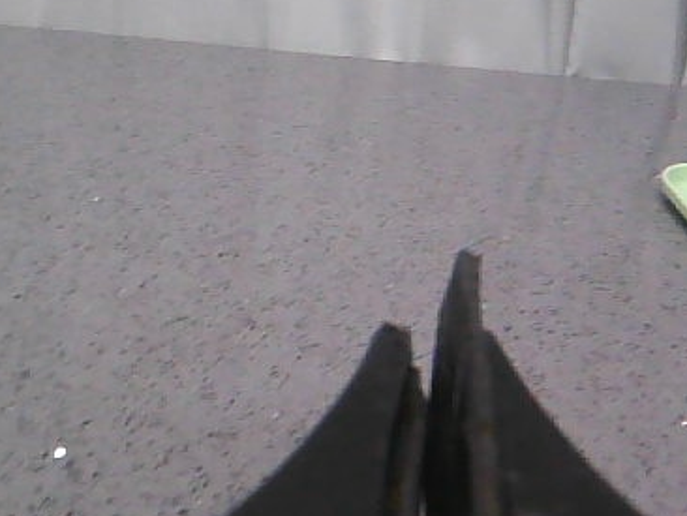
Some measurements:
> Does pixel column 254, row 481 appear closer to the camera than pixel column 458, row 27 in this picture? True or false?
true
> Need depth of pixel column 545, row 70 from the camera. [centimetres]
around 79.7 cm
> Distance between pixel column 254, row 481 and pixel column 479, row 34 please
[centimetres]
around 56.0 cm
